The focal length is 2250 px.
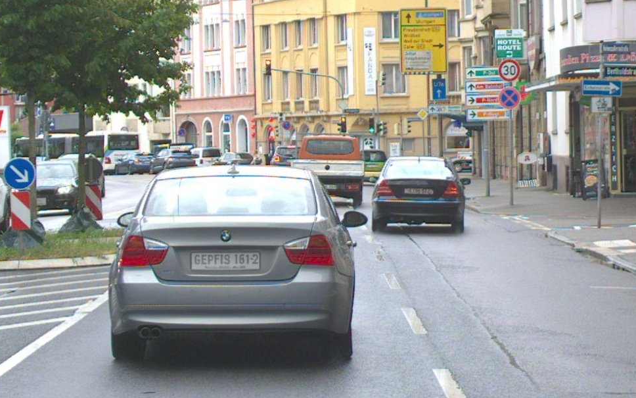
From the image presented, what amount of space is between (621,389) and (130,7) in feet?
59.4

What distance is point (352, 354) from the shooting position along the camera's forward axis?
618 inches

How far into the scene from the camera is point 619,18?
56.5 m

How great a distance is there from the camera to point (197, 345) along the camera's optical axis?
601 inches

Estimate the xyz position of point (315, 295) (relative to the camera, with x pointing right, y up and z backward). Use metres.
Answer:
(-0.02, -0.64, -15.03)

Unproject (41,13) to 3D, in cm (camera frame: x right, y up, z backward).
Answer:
(-374, 248, -3037)

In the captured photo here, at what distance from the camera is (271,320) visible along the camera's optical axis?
1497 cm

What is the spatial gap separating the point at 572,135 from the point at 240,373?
5821 centimetres

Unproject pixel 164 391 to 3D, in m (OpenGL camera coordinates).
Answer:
(-0.99, -1.23, -14.55)

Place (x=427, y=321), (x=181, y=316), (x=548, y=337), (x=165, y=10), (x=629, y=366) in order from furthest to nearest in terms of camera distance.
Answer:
(x=165, y=10), (x=427, y=321), (x=548, y=337), (x=629, y=366), (x=181, y=316)

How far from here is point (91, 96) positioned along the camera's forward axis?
1419 inches

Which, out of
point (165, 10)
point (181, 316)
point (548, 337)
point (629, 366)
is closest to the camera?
point (181, 316)

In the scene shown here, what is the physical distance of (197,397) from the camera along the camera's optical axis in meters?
14.0

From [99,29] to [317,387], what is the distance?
1737 centimetres

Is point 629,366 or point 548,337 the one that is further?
point 548,337

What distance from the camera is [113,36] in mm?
31068

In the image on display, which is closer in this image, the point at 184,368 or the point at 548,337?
the point at 184,368

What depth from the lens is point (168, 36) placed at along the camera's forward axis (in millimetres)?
36120

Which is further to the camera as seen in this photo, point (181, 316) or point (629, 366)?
point (629, 366)

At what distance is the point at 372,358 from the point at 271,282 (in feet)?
6.09

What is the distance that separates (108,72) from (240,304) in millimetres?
21830

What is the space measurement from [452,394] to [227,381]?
1.65 m

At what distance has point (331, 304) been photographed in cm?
1504
